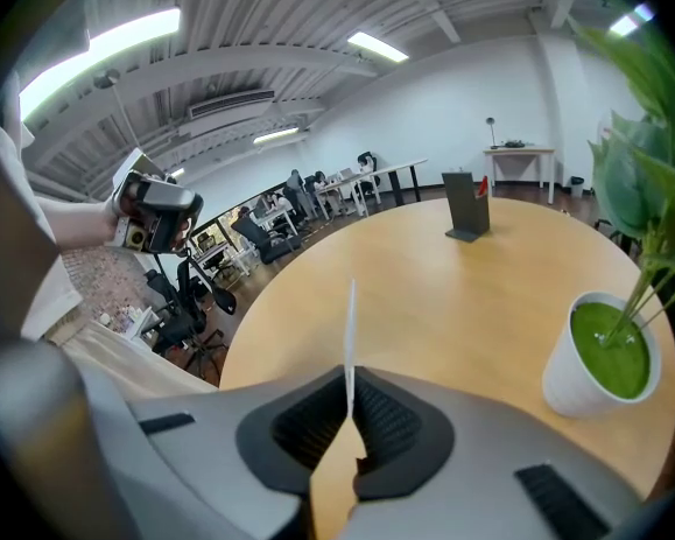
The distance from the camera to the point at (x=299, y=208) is 3.96 m.
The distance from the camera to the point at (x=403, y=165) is 2.24 m.
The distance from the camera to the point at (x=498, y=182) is 2.35 m.
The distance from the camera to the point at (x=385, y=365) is 0.22 m.
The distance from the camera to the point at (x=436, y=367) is 0.19 m.
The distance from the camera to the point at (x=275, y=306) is 0.47 m.
